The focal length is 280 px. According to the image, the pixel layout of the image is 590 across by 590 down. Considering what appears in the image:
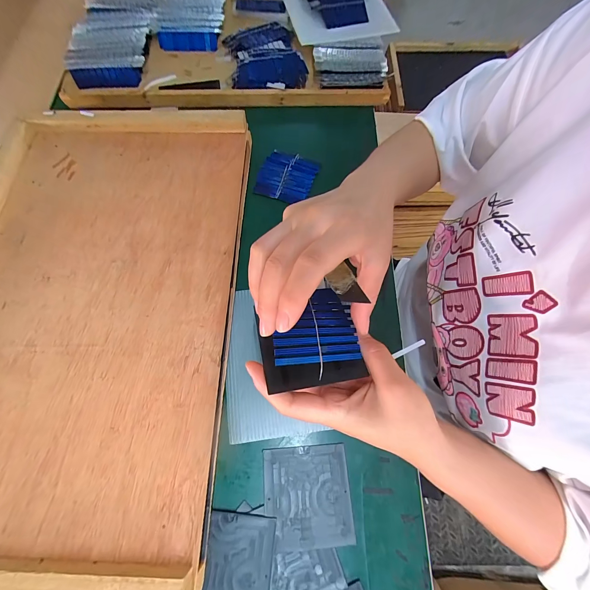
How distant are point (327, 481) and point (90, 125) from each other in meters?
0.504

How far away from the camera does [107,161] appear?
0.349 m

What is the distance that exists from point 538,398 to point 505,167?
0.645 feet

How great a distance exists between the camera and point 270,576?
0.236 meters

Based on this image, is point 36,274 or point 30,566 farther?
point 36,274

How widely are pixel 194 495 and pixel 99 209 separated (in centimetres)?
31.6

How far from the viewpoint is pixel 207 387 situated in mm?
259

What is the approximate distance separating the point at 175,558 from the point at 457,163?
1.485ft

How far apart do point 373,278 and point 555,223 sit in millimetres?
142

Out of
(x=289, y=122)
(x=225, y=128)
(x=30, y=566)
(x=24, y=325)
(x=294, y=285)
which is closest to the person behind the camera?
(x=294, y=285)

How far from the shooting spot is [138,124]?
358 mm

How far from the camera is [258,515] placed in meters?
0.252

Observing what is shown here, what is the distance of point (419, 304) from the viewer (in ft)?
1.287

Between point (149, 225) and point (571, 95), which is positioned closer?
point (571, 95)

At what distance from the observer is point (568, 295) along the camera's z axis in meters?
0.209

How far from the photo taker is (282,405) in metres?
0.204

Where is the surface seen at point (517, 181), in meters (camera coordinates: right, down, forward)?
(0.182, -0.093, 0.228)

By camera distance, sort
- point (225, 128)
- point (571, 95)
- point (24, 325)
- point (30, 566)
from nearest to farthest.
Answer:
point (571, 95)
point (30, 566)
point (24, 325)
point (225, 128)

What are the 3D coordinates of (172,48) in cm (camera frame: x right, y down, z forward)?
(-20.0, -40.2, 45.3)

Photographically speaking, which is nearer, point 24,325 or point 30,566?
point 30,566

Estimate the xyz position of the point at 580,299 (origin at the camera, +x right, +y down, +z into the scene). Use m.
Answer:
(0.207, 0.003, 0.201)

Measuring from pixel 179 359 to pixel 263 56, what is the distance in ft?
1.419

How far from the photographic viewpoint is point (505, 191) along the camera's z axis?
0.237 m
